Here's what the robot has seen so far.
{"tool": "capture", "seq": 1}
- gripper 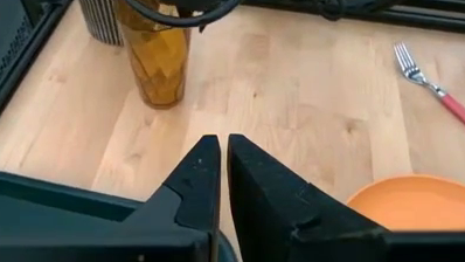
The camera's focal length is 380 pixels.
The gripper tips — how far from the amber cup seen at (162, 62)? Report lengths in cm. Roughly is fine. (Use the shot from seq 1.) 34 centimetres
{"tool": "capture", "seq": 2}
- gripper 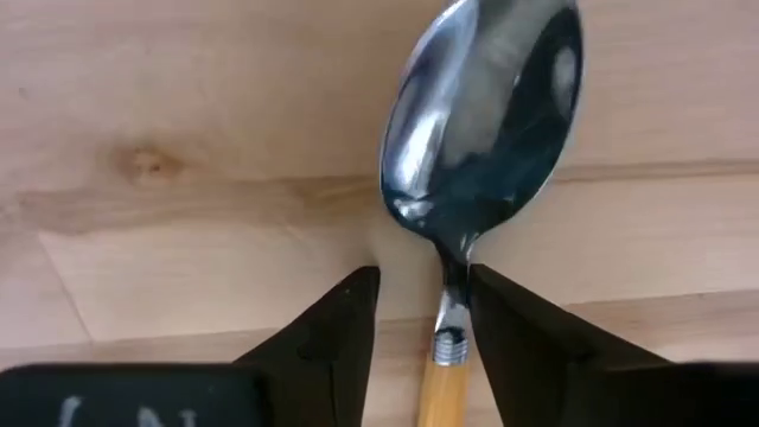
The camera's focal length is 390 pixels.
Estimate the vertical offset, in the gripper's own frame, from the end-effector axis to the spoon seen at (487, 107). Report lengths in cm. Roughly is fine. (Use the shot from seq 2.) 5 centimetres up
